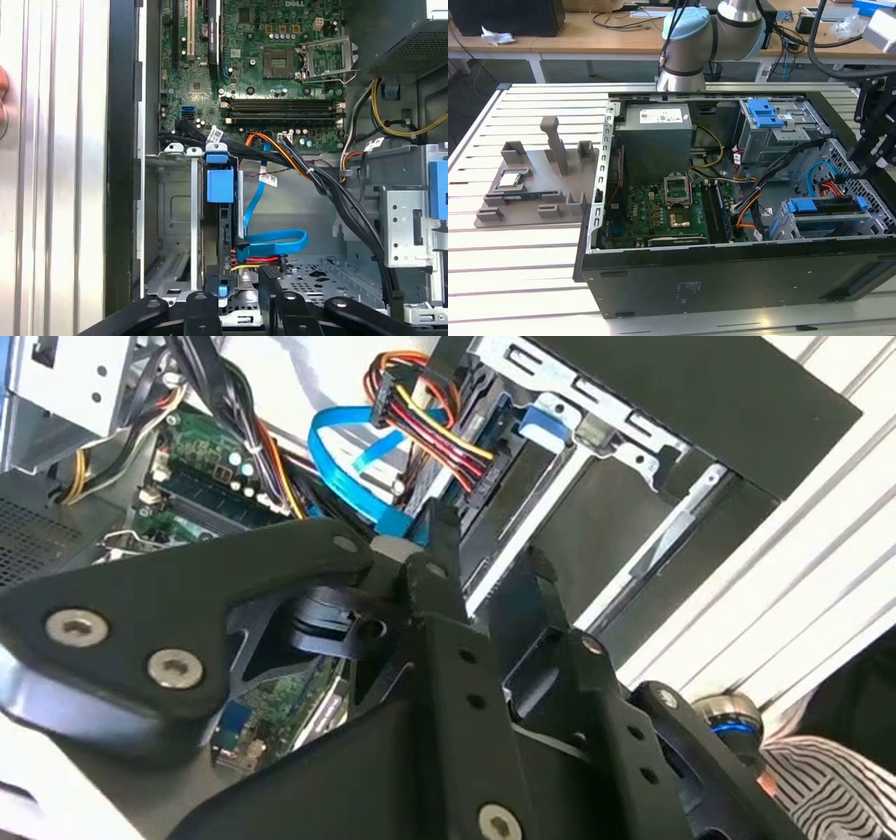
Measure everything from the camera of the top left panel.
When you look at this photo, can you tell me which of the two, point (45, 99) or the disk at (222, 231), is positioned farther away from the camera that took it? Point (45, 99).
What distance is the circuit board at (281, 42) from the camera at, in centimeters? Approximately 37.3 centimeters.
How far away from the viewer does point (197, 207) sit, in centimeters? Approximately 22.7 centimeters.
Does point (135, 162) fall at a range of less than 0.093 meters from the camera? No.
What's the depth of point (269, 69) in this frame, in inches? Approximately 14.6 inches.
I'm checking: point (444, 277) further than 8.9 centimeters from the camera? Yes.
